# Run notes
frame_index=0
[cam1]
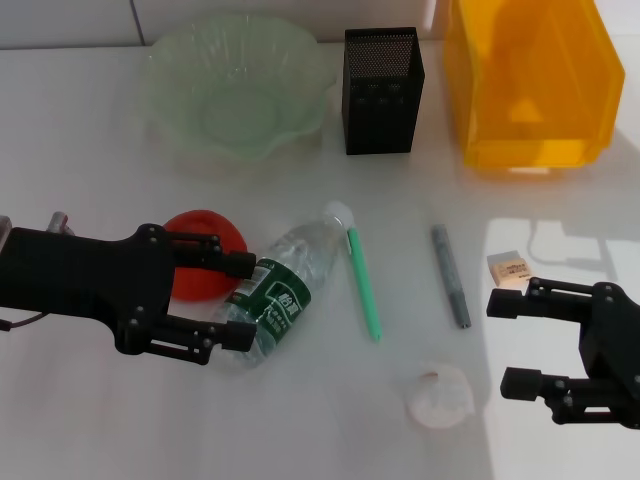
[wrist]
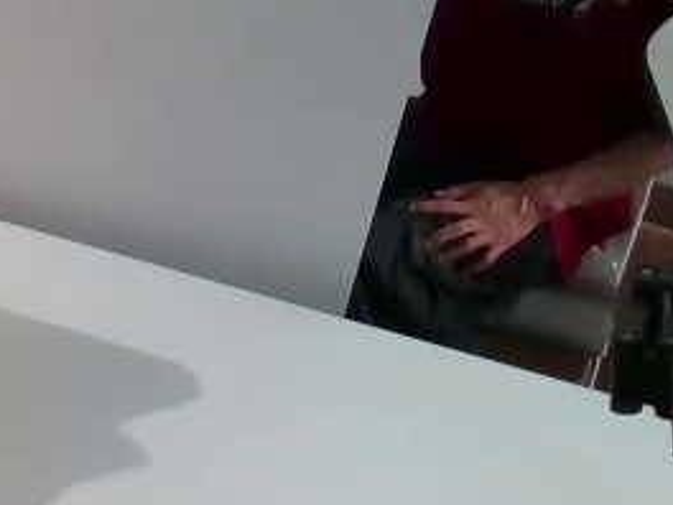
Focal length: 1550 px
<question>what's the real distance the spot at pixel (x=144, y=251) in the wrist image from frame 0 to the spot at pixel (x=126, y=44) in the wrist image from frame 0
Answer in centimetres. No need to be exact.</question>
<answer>12 centimetres</answer>
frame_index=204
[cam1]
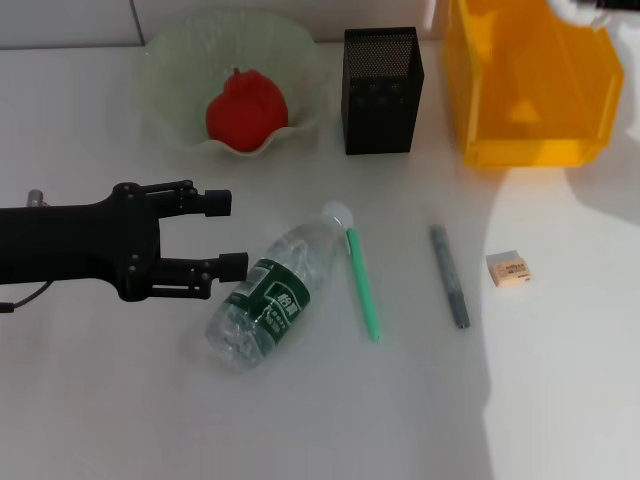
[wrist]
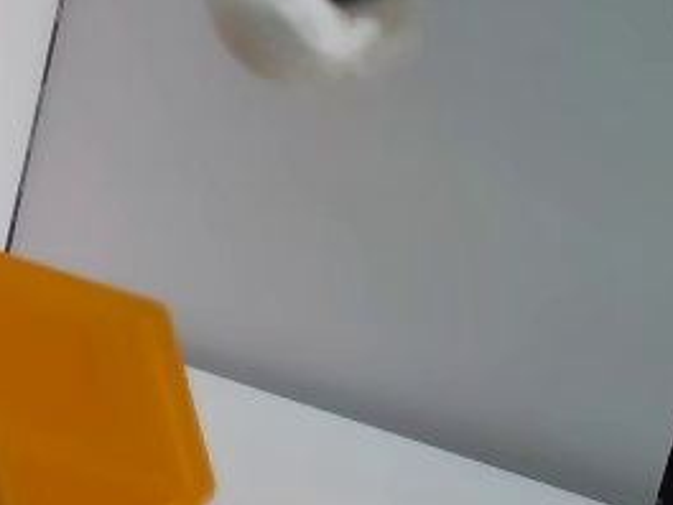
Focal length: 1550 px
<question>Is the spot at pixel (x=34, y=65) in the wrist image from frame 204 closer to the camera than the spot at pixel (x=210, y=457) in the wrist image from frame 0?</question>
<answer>no</answer>
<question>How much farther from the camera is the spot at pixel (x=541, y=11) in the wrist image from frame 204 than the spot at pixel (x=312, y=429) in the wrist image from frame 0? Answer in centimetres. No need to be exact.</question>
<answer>14 centimetres</answer>
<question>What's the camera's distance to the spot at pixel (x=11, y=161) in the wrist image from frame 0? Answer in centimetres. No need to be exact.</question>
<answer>87 centimetres</answer>
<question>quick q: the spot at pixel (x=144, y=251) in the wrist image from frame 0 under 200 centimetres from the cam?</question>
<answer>yes</answer>
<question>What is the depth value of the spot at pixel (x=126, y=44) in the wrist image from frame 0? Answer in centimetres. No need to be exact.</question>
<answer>85 centimetres</answer>
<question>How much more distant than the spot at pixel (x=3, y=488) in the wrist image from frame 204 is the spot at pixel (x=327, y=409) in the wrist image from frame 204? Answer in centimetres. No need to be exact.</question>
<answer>47 centimetres</answer>
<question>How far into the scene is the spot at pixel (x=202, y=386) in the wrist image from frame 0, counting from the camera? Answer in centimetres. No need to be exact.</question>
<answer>72 centimetres</answer>
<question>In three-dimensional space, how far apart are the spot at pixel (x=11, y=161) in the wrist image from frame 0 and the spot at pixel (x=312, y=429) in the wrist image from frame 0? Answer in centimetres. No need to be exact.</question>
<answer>27 centimetres</answer>
